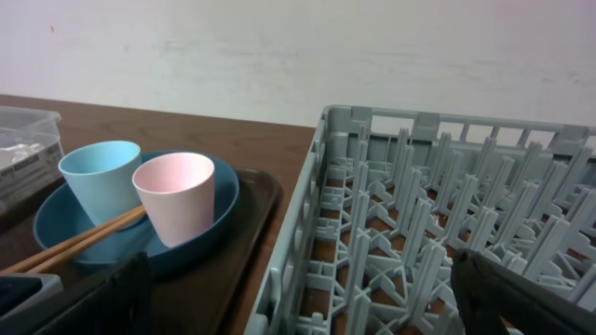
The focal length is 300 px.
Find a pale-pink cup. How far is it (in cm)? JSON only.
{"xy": [174, 178], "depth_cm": 32.4}
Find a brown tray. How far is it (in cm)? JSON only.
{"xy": [193, 296], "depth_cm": 27.8}
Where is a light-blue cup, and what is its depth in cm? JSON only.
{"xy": [100, 199], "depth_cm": 30.2}
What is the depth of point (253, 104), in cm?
63.5
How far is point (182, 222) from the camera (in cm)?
29.0
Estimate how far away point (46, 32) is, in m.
0.662
